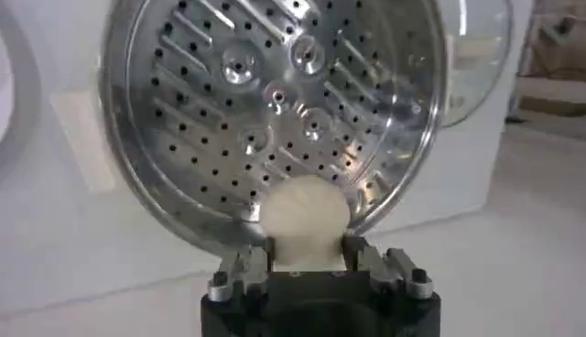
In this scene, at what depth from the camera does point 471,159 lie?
2.106ft

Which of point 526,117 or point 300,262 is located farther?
point 526,117

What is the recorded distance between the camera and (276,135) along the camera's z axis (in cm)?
32.2

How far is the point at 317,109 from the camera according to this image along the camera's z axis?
32.8 centimetres

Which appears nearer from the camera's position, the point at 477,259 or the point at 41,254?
the point at 41,254

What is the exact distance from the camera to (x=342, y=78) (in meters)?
0.328

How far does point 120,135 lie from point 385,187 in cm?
25.0

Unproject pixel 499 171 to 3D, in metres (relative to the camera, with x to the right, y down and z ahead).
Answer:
(0.654, -0.004, 0.946)

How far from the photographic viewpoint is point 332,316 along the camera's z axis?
0.348ft

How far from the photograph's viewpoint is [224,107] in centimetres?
29.7

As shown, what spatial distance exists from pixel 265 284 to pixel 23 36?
41.7cm

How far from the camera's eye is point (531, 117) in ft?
4.648

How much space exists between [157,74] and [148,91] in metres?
0.017

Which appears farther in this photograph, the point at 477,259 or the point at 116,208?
the point at 477,259

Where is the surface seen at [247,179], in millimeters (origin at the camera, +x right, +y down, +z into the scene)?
(-52, 8, 330)

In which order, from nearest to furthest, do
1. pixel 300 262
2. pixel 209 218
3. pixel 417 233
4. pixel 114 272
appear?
pixel 300 262, pixel 209 218, pixel 114 272, pixel 417 233

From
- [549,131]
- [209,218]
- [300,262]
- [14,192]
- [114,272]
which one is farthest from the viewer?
[549,131]

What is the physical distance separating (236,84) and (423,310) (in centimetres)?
25.2

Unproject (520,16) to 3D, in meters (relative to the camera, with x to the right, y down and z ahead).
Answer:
(0.421, -0.293, 0.551)

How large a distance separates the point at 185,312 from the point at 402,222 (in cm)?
45.0

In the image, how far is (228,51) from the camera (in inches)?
11.05

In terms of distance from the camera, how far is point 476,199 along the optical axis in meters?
0.692

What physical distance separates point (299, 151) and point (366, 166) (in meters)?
0.086
